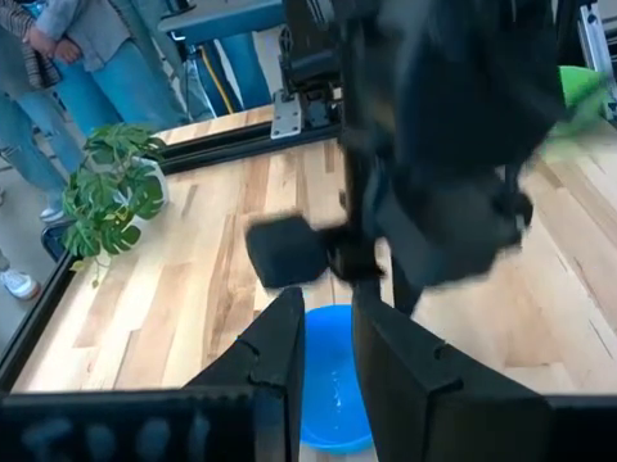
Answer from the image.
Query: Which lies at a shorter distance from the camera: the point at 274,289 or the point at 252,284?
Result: point at 274,289
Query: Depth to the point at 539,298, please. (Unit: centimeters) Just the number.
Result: 37.4
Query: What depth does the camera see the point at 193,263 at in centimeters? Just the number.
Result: 51.9
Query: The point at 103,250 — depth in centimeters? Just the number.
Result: 58.2
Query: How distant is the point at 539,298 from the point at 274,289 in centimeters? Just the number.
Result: 26.0
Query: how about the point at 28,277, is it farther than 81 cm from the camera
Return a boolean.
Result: True
